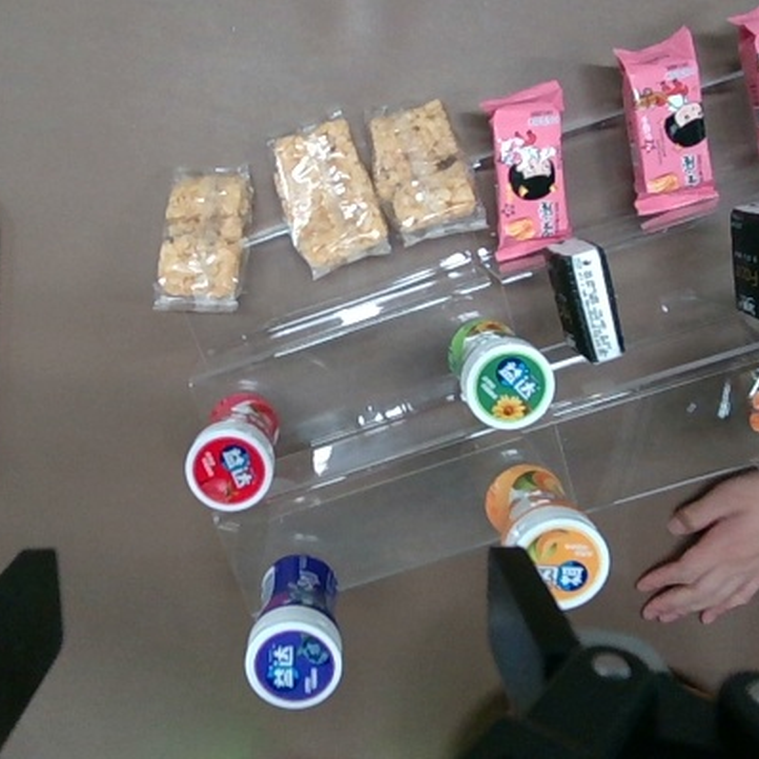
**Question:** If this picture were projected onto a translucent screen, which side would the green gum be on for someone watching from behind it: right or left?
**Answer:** Left

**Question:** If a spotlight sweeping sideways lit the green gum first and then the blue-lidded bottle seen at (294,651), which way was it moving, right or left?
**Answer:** Left

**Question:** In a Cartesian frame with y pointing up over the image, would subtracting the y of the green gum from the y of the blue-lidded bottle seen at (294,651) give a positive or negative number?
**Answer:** Negative

